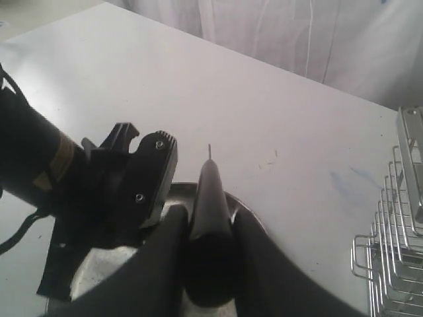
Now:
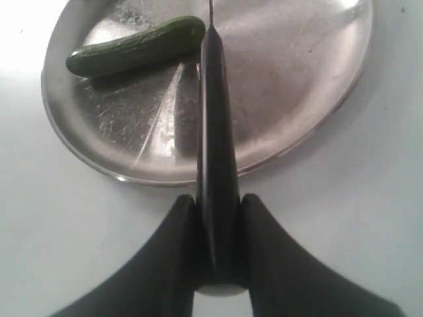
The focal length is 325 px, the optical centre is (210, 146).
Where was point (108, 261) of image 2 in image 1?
out of view
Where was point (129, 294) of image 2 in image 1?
on the gripper
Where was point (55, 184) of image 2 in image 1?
out of view
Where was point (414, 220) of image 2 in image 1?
out of view
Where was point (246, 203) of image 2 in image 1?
on the gripper
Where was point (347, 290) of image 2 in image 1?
on the gripper
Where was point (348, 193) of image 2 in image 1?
out of view
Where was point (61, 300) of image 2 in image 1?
out of view
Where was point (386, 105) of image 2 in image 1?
out of view
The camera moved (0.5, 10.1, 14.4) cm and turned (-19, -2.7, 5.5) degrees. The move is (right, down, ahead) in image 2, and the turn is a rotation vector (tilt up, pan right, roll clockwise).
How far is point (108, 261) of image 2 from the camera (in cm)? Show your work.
Same point in image 1: out of view, so can't triangulate
Depth ≈ 20.7 cm
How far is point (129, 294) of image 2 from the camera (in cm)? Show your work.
Same point in image 1: it moves with the camera, so can't triangulate
Depth ≈ 6.6 cm
